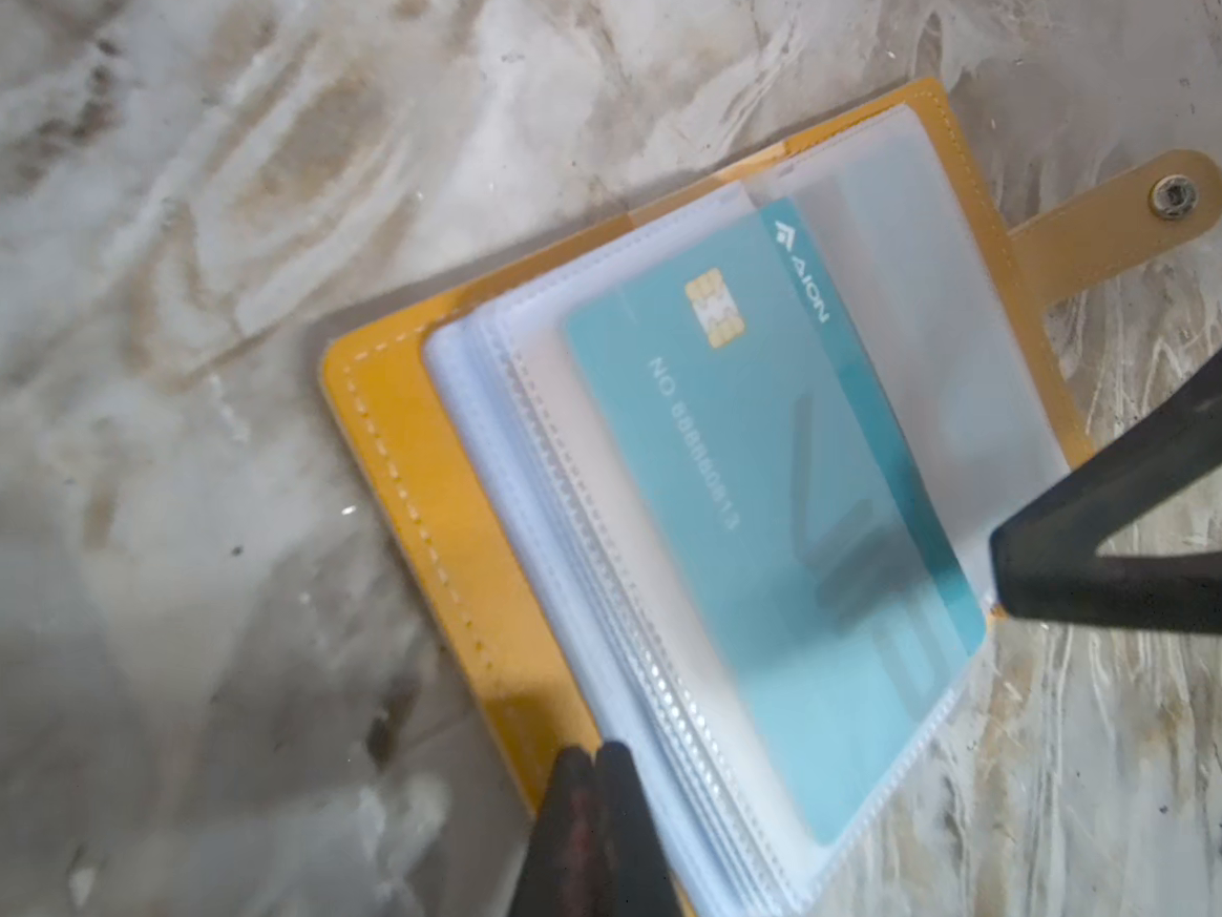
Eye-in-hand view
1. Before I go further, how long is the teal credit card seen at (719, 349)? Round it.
Maybe 9 centimeters.
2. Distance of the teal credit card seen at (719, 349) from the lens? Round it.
Maybe 11 centimeters.
